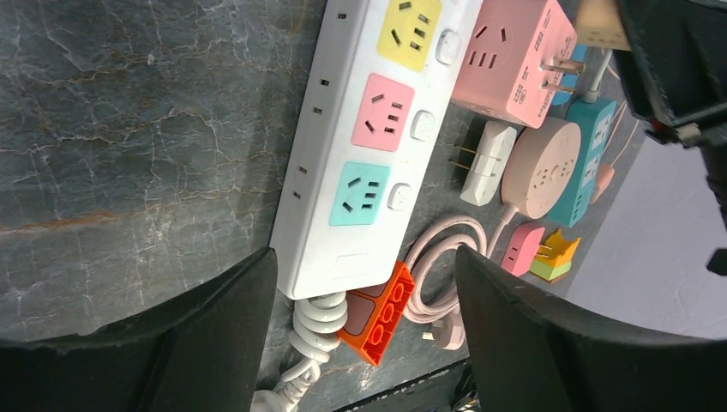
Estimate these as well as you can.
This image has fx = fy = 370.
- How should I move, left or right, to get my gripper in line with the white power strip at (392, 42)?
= right
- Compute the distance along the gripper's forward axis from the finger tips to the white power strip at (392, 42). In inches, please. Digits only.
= 3.2
